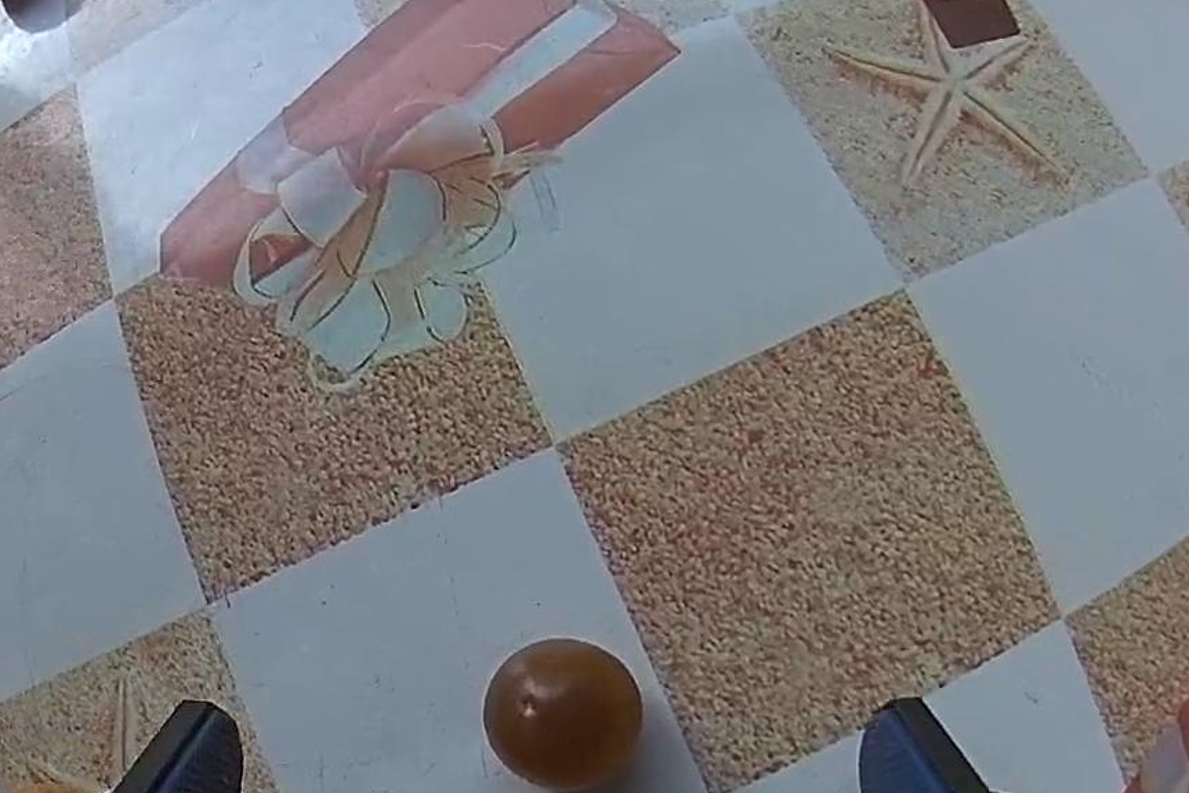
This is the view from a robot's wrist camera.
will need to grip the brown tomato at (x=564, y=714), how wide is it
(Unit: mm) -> 23 mm
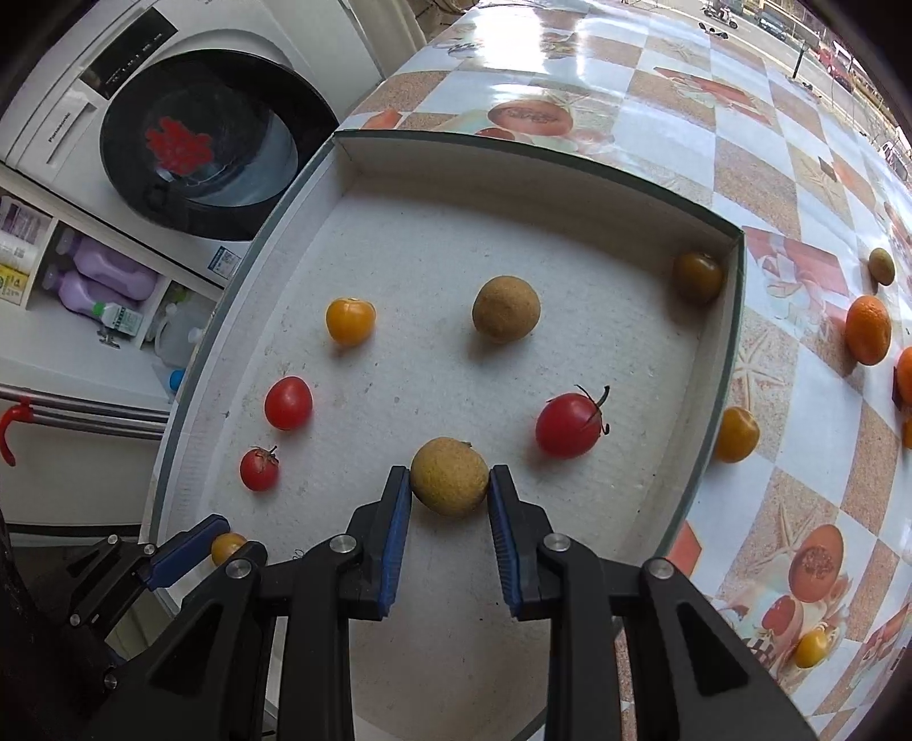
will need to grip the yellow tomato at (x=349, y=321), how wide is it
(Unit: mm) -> 21 mm
